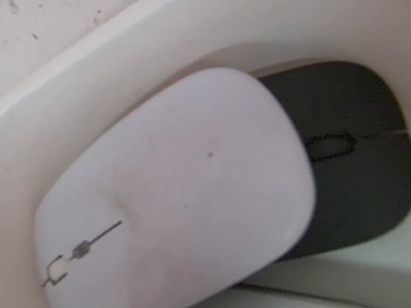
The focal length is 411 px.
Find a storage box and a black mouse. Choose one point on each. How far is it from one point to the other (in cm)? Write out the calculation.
Storage box: at (8, 114), depth ~ 13.5 cm
Black mouse: at (358, 165), depth ~ 12.5 cm
Offset across the image ~ 11.1 cm
Depth offset = 13.5 - 12.5 = 1.0 cm
Total distance = sqrt(offset across the image**2 + depth offset**2) = sqrt(11.1**2 + 1.0**2) = 11.1 cm
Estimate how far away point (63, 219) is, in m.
0.148
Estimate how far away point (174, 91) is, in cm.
13.0
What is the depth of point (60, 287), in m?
0.148
